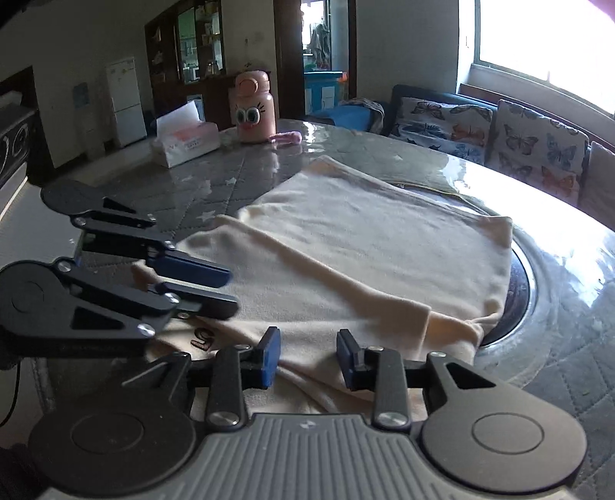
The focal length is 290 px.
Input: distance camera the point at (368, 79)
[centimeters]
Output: 177.8 centimeters
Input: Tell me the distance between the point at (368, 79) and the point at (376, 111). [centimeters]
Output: 53.8 centimeters
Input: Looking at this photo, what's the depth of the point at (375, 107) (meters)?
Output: 1.537 meters
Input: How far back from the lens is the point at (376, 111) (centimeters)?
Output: 151.8 centimeters
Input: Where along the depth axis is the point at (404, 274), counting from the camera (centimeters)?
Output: 23.6 centimeters
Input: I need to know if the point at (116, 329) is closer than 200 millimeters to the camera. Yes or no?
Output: yes
